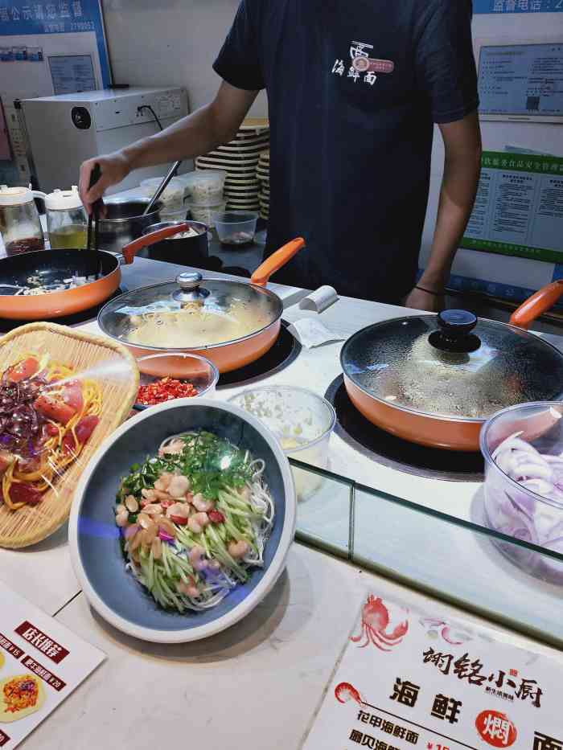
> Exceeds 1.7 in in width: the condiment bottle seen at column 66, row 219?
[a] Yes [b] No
[a]
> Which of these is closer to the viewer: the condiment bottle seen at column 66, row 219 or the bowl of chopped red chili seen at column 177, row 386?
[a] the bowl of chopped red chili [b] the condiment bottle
[a]
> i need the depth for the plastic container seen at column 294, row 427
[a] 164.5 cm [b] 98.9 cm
[b]
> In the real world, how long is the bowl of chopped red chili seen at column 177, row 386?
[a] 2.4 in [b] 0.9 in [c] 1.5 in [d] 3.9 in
[d]
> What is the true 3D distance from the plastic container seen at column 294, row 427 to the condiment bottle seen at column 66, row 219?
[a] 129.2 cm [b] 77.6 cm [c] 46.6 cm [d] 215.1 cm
[b]
